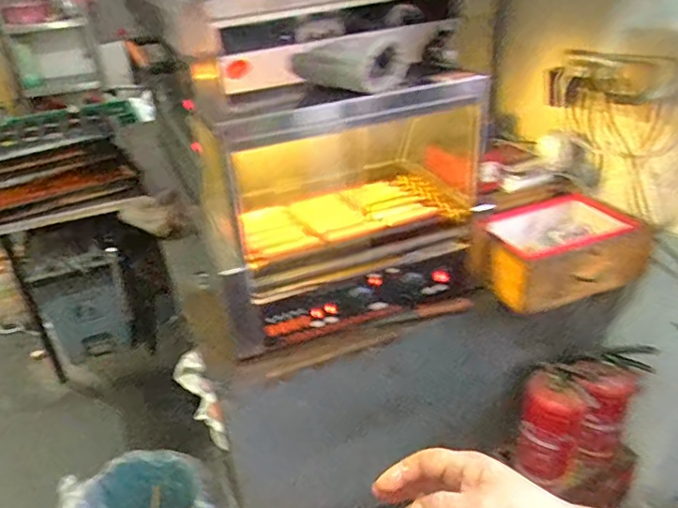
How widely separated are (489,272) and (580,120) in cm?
47.8

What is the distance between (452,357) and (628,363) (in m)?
0.440

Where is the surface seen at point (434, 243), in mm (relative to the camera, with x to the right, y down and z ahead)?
(211, -24, 1227)

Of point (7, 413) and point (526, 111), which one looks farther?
point (7, 413)

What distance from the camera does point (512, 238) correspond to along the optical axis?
1380mm

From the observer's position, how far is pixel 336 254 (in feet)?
3.738

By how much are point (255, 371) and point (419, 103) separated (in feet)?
2.025

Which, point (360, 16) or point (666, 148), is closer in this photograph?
point (666, 148)

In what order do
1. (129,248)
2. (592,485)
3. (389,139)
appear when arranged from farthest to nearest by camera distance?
(129,248) → (592,485) → (389,139)

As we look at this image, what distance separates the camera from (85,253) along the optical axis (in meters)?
1.942

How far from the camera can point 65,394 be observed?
214.2cm

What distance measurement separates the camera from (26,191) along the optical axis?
6.291ft

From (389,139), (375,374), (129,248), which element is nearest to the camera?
(375,374)

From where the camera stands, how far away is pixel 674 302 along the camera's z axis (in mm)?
1281

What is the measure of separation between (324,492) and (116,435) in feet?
4.033

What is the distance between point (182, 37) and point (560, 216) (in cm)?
100.4

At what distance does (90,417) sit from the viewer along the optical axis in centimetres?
216.2

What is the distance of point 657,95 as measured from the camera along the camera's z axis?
1175 mm

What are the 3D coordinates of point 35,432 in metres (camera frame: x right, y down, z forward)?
(-1.209, 0.712, 2.093)

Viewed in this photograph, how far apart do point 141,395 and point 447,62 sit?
5.816ft

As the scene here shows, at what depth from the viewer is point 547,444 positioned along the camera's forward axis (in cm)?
138.9

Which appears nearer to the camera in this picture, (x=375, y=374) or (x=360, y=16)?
(x=375, y=374)

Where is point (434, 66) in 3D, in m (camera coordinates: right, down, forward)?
(0.190, -0.376, 1.106)
